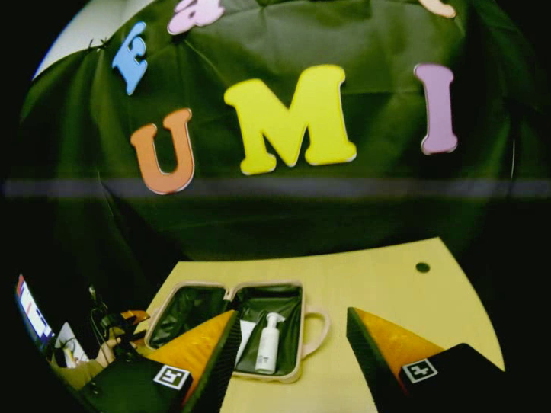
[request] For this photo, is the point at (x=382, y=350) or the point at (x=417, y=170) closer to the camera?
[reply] the point at (x=382, y=350)
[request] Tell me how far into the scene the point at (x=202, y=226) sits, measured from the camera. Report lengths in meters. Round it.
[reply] 0.96 m
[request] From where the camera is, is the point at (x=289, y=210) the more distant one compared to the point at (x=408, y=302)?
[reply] yes
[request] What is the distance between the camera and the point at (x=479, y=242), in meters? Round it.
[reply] 0.75 m
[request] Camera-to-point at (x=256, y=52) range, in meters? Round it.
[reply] 0.63 m
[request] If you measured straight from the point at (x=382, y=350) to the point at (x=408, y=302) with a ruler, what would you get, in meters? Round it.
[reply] 0.62 m
